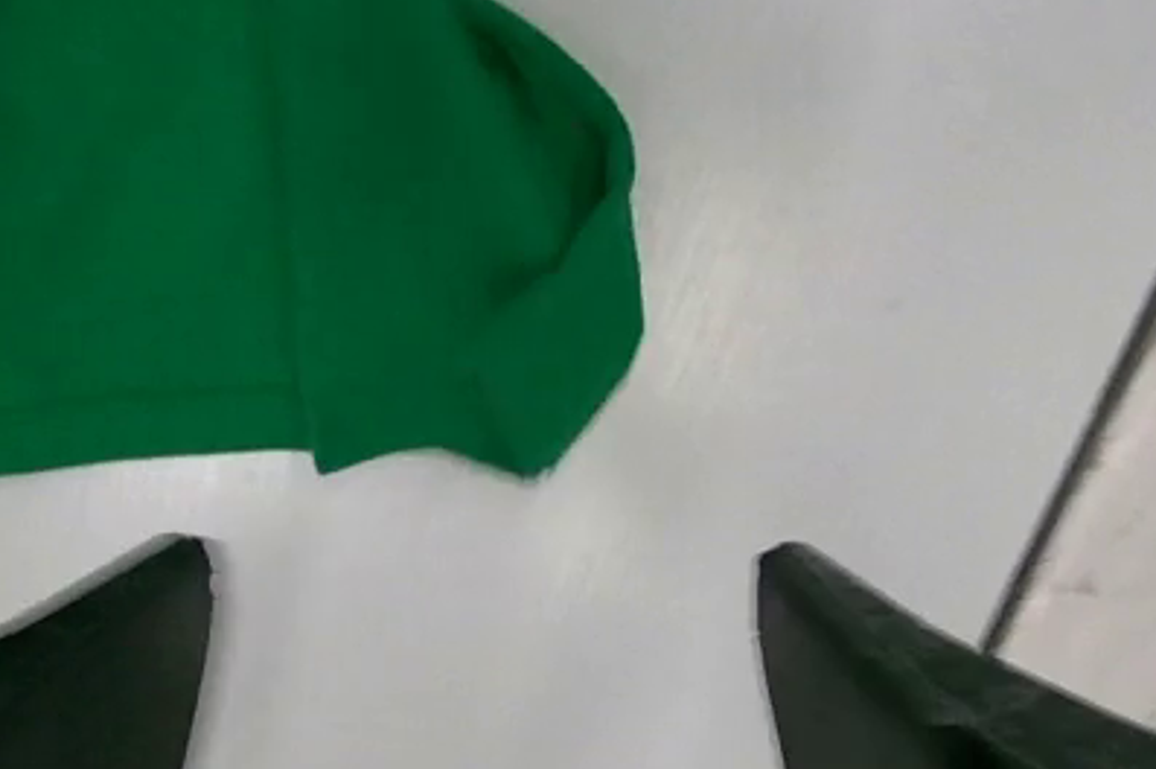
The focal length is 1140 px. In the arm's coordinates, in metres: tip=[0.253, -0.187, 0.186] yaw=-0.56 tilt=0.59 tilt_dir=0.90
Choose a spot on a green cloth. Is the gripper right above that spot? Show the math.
Green cloth: at (53, 120)
Where the gripper would land: (466, 309)
Offset right in the picture ≈ -0.102 m
Offset up in the picture ≈ 0.051 m
Picture right, in the arm's axes = (cos(yaw), sin(yaw)) = (cos(-0.56), sin(-0.56)) = (0.847, -0.531)
Picture up, in the arm's axes = (-sin(yaw), cos(yaw)) = (0.531, 0.847)
Move = offset right · picture right + offset up · picture up = -0.102 · (0.847, -0.531) + 0.051 · (0.531, 0.847) = (-0.059, 0.097) m
Goal = tip + move = (0.253, -0.187) + (-0.059, 0.097) = (0.194, -0.090) m
Distance to move = √((-0.059)² + 0.097²) = 0.114 m
Lined up (within 0.02 m)? 0.114 ≥ 0.02, so no
